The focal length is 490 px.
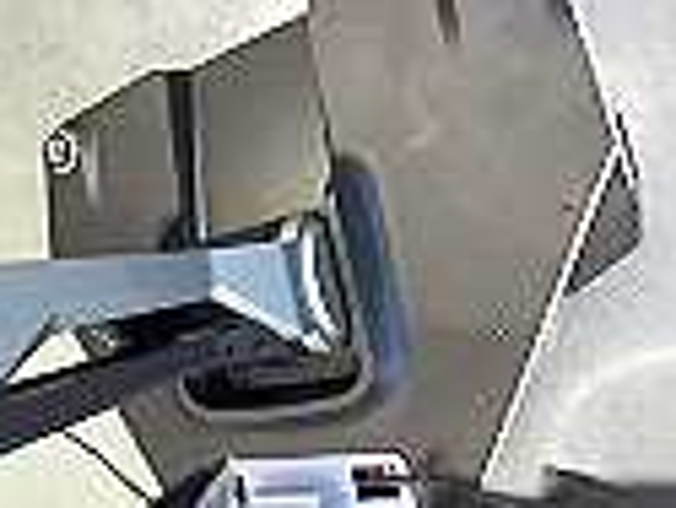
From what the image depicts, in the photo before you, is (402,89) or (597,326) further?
(597,326)

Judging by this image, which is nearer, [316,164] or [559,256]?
[559,256]

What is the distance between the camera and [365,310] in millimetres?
412

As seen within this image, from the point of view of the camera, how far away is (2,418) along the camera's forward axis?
190 mm

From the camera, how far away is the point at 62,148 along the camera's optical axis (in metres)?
0.61

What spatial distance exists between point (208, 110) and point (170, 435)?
382 mm

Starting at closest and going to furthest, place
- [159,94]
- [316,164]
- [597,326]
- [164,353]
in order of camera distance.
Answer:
[164,353] < [316,164] < [159,94] < [597,326]

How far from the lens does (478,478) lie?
0.39 meters

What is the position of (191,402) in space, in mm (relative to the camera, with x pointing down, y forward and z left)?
(149, 482, 146)

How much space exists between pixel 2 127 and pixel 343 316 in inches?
40.85

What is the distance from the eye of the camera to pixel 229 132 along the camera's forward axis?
22.62 inches

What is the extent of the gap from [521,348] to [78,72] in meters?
0.98

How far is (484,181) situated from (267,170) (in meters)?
0.24

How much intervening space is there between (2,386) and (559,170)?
0.38 meters

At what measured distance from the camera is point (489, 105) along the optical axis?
41.2 centimetres

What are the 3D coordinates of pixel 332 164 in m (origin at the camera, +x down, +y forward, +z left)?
(-0.084, 0.457, 0.005)

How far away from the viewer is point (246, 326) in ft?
1.10

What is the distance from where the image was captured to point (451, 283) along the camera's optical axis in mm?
407

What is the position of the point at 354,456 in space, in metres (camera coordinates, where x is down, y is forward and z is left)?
(0.177, 0.427, -0.014)

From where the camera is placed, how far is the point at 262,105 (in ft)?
1.84

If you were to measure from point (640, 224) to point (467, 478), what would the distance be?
0.852 feet

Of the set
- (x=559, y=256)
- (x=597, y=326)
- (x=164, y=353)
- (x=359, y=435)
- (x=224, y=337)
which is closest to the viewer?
(x=164, y=353)

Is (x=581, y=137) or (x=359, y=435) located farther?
(x=359, y=435)
